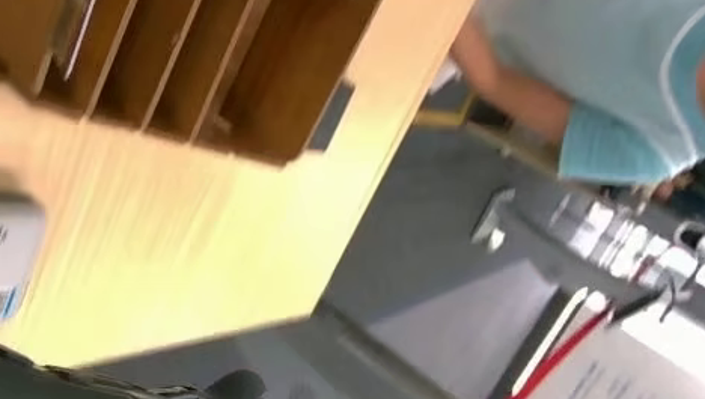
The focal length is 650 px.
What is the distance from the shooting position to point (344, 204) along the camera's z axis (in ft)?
2.381

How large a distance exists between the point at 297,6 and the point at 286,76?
37mm

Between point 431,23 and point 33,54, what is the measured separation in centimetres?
44.9

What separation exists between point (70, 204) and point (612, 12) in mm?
793

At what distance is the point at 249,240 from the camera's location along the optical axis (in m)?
0.618

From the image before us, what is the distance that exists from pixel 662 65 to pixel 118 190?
0.760 m

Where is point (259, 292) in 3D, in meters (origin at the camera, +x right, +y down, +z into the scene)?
(-0.099, 0.100, 0.685)

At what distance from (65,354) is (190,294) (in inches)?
4.89

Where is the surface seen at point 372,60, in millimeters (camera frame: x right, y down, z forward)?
(19, -128, 618)

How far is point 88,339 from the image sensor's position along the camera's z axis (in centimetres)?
51.4

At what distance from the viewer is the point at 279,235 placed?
0.657m

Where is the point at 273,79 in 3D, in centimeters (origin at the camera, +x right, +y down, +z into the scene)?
(-4.4, -6.5, 36.3)

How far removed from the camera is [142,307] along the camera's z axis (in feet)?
1.795

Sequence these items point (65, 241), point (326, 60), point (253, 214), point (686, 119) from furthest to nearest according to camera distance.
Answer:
point (686, 119)
point (253, 214)
point (65, 241)
point (326, 60)

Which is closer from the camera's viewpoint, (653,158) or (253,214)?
(253,214)

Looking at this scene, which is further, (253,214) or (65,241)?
(253,214)

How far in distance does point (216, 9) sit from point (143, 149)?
17.1 centimetres

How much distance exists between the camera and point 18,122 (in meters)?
0.372

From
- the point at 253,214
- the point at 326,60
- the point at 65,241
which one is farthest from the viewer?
the point at 253,214

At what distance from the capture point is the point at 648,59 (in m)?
0.915

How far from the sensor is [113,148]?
436 mm

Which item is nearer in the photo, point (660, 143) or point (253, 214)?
point (253, 214)

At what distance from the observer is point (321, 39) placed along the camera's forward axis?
13.70 inches
